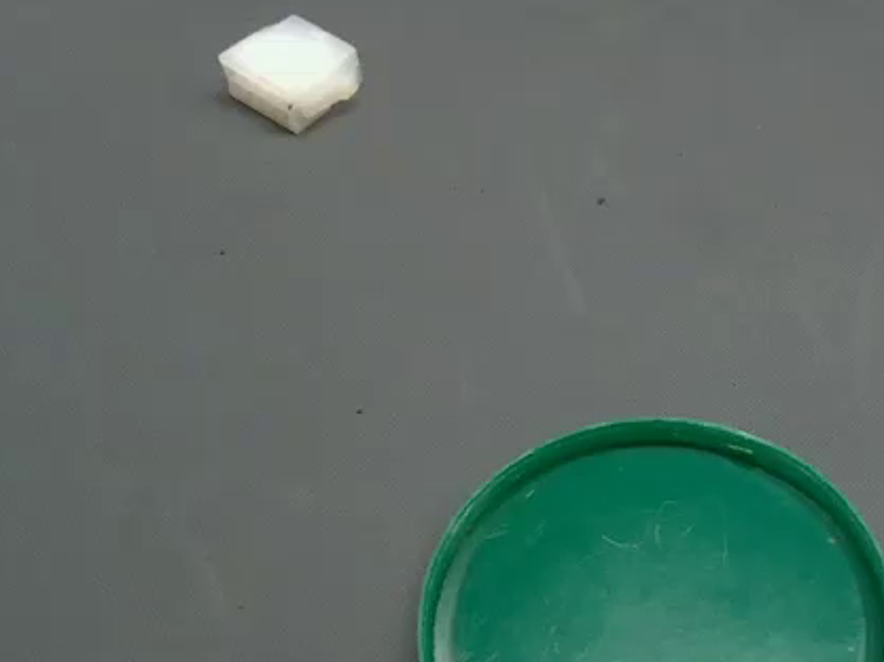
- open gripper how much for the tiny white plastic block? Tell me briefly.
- 29 millimetres, roughly.
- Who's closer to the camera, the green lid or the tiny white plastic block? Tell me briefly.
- Should be the green lid.
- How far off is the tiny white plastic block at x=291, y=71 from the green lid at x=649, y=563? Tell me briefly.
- It's about 161 millimetres.
